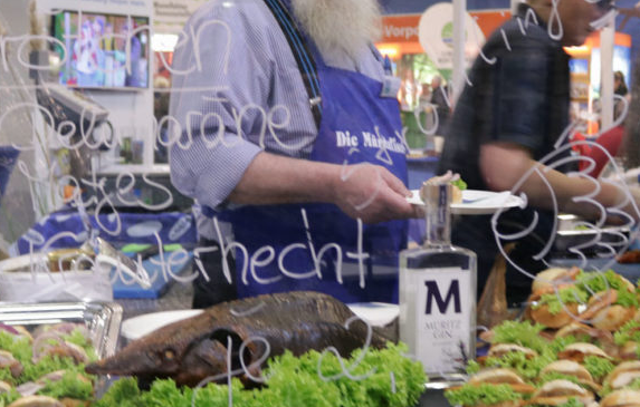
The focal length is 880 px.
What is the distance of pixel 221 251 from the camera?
1.41 metres

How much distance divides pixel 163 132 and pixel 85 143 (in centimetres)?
12

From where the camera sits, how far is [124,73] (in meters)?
1.36

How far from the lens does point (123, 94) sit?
1.34 meters

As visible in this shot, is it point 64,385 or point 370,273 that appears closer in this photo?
point 64,385

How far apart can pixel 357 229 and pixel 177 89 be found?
363 millimetres

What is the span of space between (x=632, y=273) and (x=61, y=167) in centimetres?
95

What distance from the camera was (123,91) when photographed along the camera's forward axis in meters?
1.34

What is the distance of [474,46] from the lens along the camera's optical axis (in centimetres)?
142

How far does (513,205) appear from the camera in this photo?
4.71 feet

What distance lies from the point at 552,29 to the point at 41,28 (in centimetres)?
79

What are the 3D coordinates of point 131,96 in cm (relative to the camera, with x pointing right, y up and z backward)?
(-28, 16, -134)

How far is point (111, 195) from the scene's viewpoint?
4.57ft

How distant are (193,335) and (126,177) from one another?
30 centimetres

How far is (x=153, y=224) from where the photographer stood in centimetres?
139

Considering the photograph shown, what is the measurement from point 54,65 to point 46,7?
9 cm

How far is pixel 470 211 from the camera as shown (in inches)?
56.9

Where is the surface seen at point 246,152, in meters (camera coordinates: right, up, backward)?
(-0.11, 0.08, -1.37)

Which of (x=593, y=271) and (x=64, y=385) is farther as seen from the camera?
(x=593, y=271)

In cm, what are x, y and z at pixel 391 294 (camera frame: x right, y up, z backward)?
(12, -15, -150)
